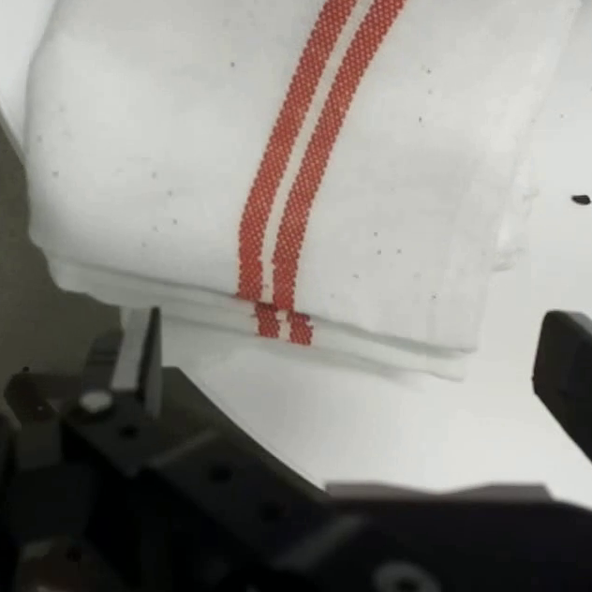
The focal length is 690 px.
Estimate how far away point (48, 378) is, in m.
0.983
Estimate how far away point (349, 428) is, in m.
0.309
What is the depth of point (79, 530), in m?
0.114
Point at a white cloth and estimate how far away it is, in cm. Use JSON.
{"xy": [351, 242], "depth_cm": 24.1}
